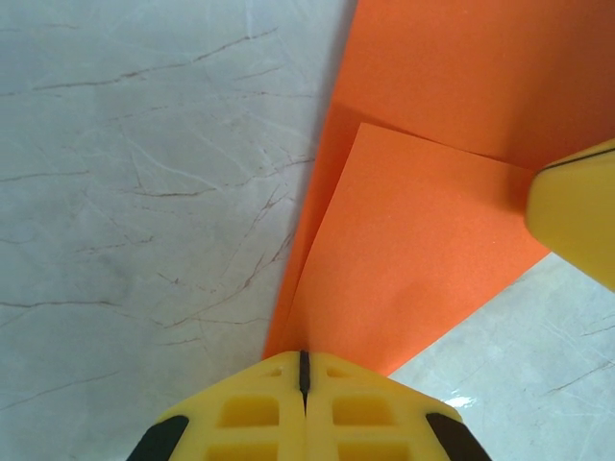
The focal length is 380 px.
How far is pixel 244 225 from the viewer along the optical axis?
8.1 centimetres

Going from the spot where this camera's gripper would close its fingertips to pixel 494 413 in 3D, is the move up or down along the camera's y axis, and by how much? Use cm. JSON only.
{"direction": "down", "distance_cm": 2.3}

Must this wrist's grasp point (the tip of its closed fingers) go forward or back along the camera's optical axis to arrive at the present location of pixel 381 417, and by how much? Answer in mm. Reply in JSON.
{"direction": "back", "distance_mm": 22}

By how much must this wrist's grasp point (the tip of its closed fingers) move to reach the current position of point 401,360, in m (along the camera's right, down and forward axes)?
(0.026, 0.000, 0.010)

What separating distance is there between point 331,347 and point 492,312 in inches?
1.98

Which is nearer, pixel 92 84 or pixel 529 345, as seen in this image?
pixel 92 84

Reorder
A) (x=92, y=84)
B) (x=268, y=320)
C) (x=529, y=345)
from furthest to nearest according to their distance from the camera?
1. (x=529, y=345)
2. (x=268, y=320)
3. (x=92, y=84)

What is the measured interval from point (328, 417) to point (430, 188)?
56 mm

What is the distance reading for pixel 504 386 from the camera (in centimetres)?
11.8

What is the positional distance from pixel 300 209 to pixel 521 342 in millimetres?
84

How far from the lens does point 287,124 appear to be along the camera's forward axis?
0.079 meters

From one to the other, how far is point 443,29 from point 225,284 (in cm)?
7.4

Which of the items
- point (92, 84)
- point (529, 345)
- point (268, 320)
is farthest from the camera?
point (529, 345)

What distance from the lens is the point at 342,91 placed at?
0.079 metres

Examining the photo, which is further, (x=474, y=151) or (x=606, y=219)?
(x=474, y=151)

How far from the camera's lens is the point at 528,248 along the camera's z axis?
10.3cm

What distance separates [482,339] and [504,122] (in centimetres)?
6.1

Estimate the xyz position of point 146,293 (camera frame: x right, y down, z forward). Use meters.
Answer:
(-0.033, 0.013, 0.079)

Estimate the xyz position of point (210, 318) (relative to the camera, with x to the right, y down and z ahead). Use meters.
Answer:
(-0.020, 0.019, 0.085)

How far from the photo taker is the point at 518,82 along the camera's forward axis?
90mm

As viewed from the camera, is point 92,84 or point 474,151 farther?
point 474,151

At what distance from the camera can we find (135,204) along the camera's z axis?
0.074m

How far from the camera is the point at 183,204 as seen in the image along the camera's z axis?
77 millimetres

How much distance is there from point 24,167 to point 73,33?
2.5cm

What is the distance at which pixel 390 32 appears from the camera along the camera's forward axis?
78mm

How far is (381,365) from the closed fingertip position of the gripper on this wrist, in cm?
2.2

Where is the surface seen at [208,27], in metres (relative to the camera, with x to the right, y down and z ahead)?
(-0.018, -0.038, 0.070)
